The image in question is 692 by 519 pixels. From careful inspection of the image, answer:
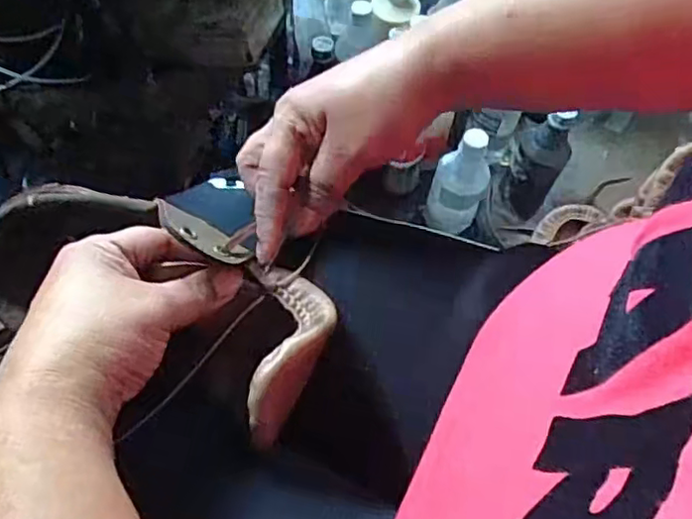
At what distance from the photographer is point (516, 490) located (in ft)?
0.608

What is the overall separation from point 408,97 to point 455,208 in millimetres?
510

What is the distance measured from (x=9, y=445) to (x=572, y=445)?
0.177 m

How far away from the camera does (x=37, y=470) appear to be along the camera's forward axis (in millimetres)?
203

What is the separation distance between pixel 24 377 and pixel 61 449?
33mm

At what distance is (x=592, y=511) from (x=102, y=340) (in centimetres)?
18.3

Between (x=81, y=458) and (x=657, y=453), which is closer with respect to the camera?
(x=657, y=453)

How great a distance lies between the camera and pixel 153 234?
30.8cm

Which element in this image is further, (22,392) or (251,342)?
(251,342)

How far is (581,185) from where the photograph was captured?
0.931 metres

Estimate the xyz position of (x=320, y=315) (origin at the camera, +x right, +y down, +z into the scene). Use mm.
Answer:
(-13, 28, 315)

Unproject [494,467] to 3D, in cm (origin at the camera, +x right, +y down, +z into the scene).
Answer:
(4.8, 6.8, 20.5)

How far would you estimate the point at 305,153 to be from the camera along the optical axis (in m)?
0.327

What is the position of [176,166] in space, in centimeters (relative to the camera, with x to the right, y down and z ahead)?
(-21.9, -12.0, 82.2)

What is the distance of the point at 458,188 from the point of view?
796 millimetres

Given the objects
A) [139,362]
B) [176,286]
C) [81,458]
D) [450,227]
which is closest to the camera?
[81,458]

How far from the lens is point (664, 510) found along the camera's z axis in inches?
5.24

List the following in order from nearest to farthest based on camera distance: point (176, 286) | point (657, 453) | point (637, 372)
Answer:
point (657, 453) < point (637, 372) < point (176, 286)

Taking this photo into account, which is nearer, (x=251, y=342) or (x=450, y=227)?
(x=251, y=342)

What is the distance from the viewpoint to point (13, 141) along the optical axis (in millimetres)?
837

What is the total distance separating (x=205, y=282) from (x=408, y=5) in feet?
2.465

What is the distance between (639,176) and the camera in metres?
0.933

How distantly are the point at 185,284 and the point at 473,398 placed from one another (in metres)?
0.142
